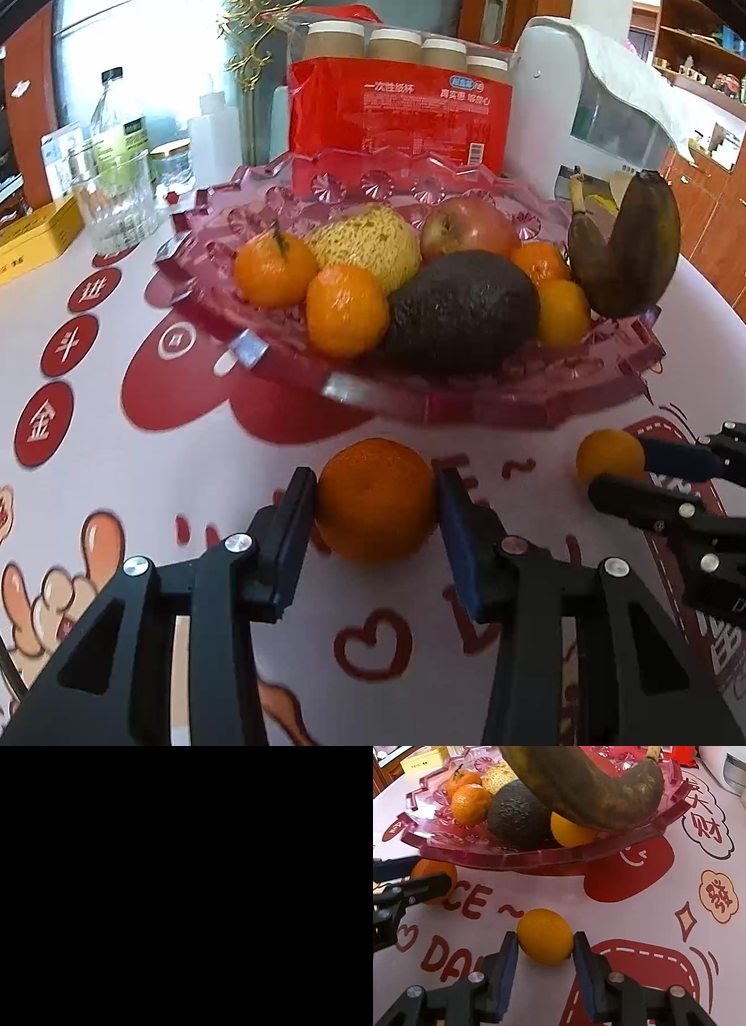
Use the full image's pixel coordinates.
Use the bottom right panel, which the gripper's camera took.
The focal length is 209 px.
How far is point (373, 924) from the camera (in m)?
0.074
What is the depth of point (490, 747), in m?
0.243
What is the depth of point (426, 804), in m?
0.174
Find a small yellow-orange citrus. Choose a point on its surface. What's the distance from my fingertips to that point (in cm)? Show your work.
Where the fingertips would meet: pixel (546, 940), depth: about 12.9 cm
Small yellow-orange citrus: pixel (545, 935), depth: about 10.7 cm
Ahead = object depth - fingertip depth = 10.7 - 12.9 = -2.2 cm
Right of the fingertips: about -0.1 cm
Down from the fingertips: about -0.9 cm
Total distance = sqrt(ahead^2 + right^2 + down^2) = sqrt((-2.2)^2 + (-0.1)^2 + (-0.9)^2) = 2.4 cm
